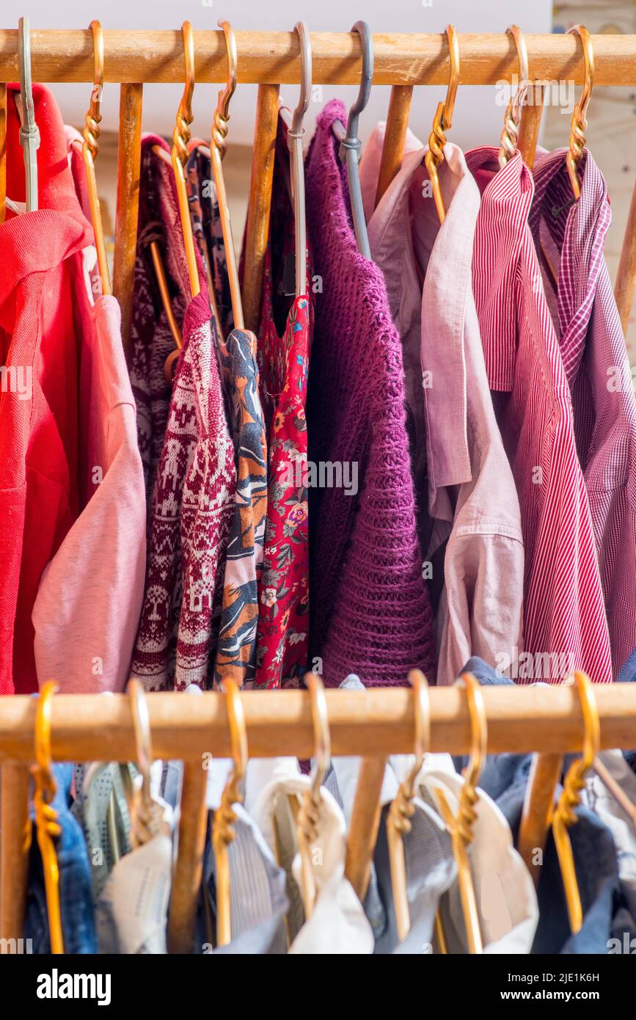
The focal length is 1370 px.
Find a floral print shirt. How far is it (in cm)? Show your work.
Location: (284, 451)
Edge pixels: (280, 120), (284, 683)
Size in the image = sqrt((284 - 280)**2 + (683 - 120)**2) = 563 px
Physical size ~ 40.6 cm
Distance = focal length * physical size / size in the image = 1370 * 40.6 / 563 = 98.8 cm
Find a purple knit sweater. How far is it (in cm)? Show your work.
Location: (362, 436)
Edge pixels: (329, 105), (378, 685)
Size in the image = sqrt((378 - 329)**2 + (685 - 105)**2) = 582 px
Physical size ~ 41.5 cm
Distance = focal length * physical size / size in the image = 1370 * 41.5 / 582 = 97.7 cm
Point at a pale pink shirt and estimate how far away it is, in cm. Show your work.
Location: (450, 401)
Edge pixels: (408, 136), (499, 666)
Size in the image = sqrt((499 - 408)**2 + (666 - 136)**2) = 538 px
Physical size ~ 38.7 cm
Distance = focal length * physical size / size in the image = 1370 * 38.7 / 538 = 98.5 cm
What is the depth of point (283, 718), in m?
0.724
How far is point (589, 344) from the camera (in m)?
1.035
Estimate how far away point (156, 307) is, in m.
1.085
